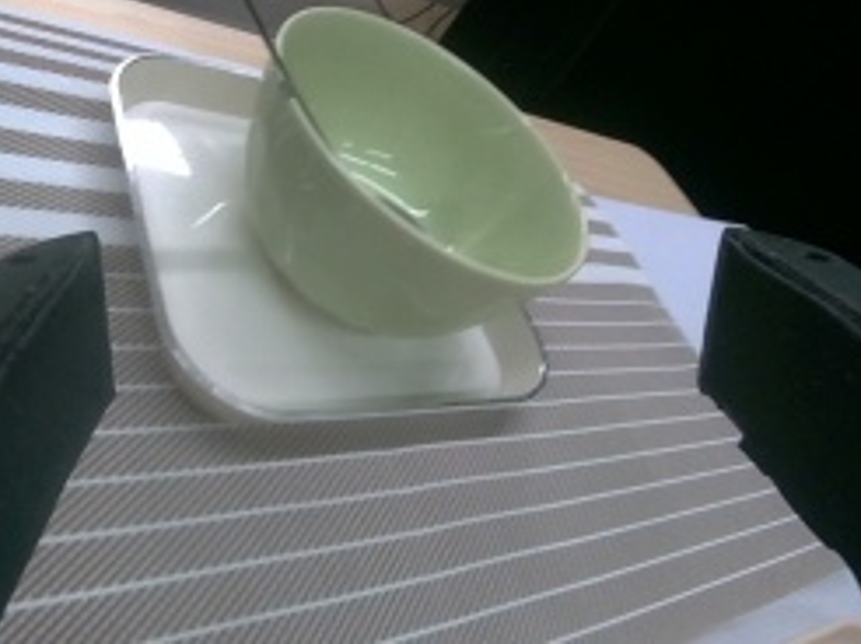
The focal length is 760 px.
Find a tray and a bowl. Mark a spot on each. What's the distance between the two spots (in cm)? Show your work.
Tray: at (267, 362), depth ≈ 23.2 cm
Bowl: at (386, 264), depth ≈ 21.2 cm
Difference in the image plane ≈ 4.7 cm
Depth difference = 23.2 − 21.2 = 2.0 cm
Total distance = √(difference in the image plane² + depth difference²) = √(4.7² + 2.0²) = 5.1 cm
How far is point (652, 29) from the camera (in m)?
1.420
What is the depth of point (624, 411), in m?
0.320
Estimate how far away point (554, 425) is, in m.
0.289
